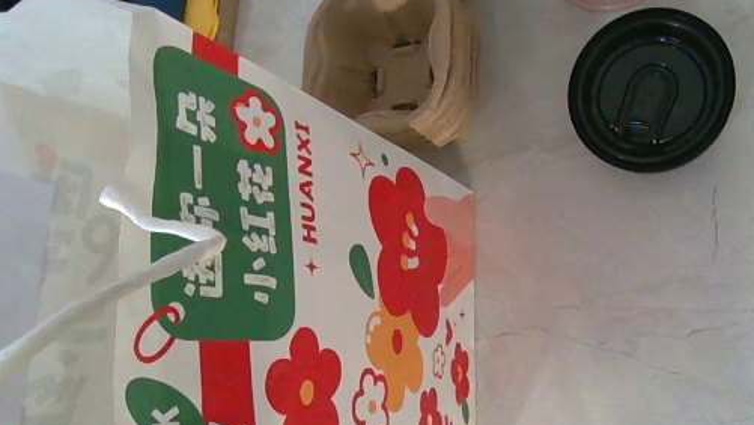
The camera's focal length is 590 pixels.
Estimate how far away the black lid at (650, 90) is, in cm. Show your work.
Actual span ≈ 9.0 cm
Endpoints: (569, 90), (735, 90)
Span in the image = 735 − 569 = 166 px
Distance from the camera = focal length × actual span ÷ span in the image = 590 × 9.0 ÷ 166 = 32.0 cm
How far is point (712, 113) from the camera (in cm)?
32.3
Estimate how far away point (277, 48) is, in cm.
51.1
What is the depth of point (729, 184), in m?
0.35
